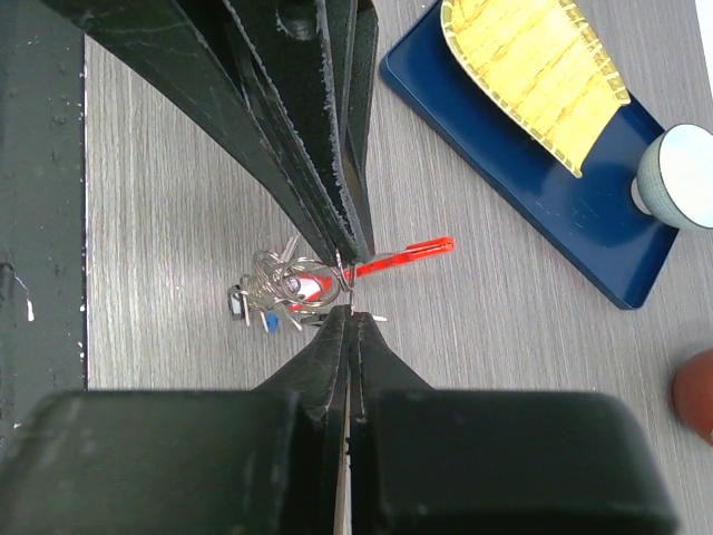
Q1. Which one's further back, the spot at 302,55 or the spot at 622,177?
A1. spot at 622,177

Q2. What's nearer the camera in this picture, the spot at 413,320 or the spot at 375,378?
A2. spot at 375,378

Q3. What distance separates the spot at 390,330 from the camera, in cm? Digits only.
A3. 36

